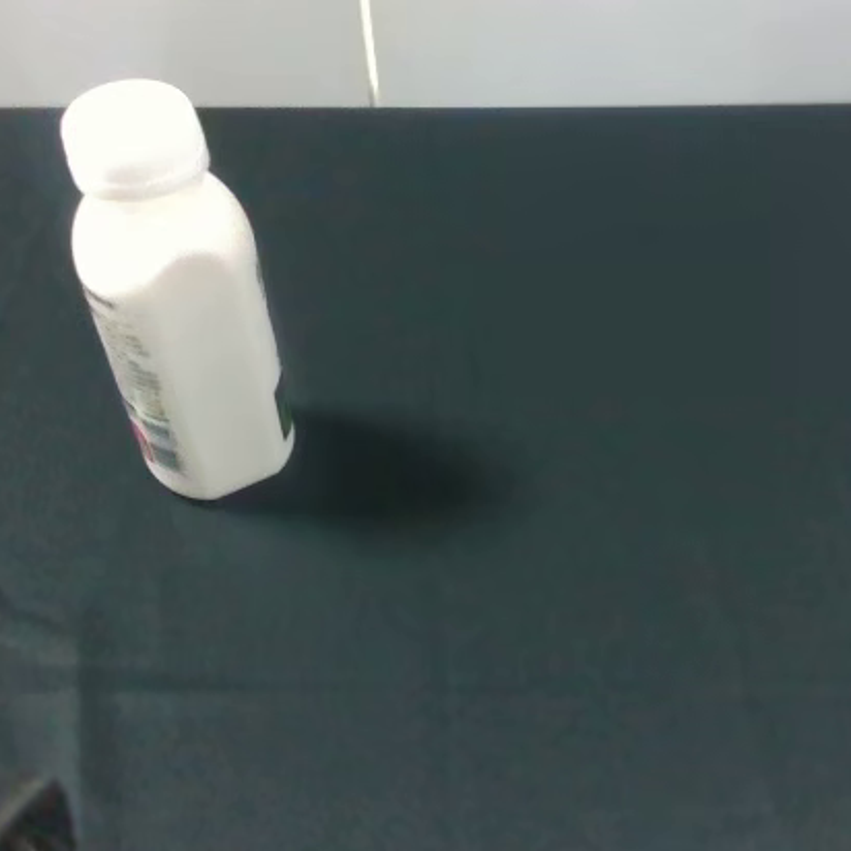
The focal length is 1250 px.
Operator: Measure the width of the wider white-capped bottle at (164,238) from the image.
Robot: 5.6 centimetres
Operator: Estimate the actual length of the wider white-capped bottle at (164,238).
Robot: 15.3 centimetres
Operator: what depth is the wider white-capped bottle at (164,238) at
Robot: 39.7 centimetres
